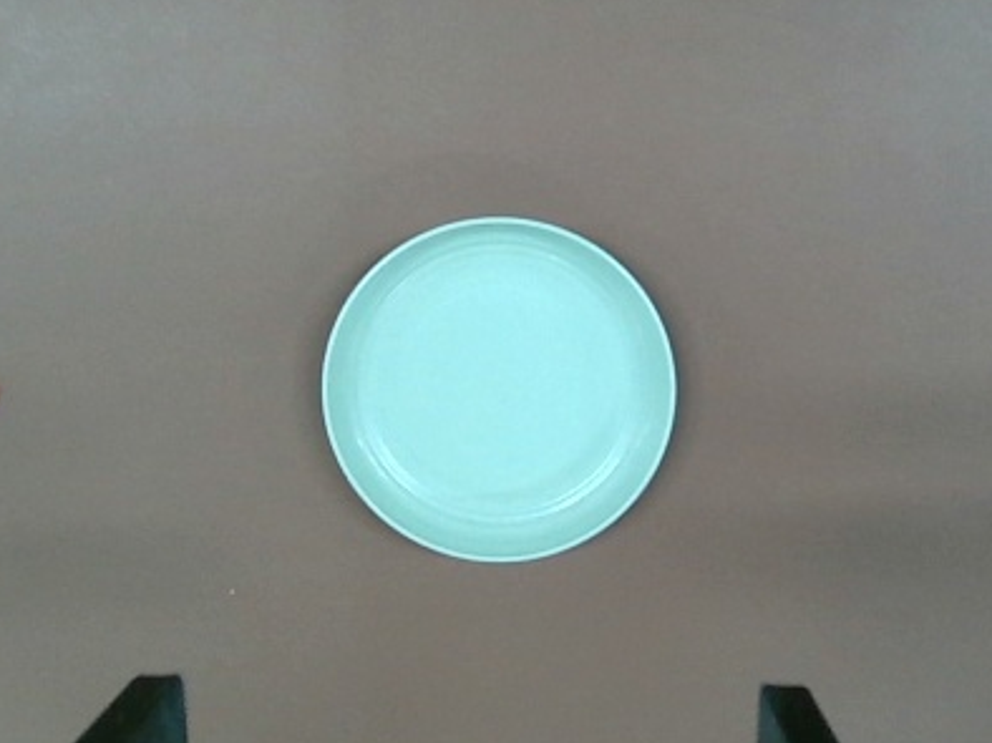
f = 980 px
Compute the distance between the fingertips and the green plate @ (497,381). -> 40.7 cm
